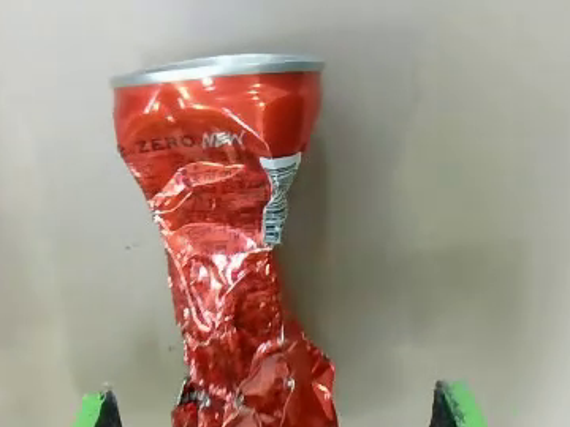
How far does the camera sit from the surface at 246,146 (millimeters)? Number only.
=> 115
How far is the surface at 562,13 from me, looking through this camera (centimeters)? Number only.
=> 15.8
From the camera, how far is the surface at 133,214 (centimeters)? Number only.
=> 16.8
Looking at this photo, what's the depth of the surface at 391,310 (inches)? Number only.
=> 7.1
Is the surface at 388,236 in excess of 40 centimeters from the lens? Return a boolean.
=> false
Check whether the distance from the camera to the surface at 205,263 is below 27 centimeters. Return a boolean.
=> true
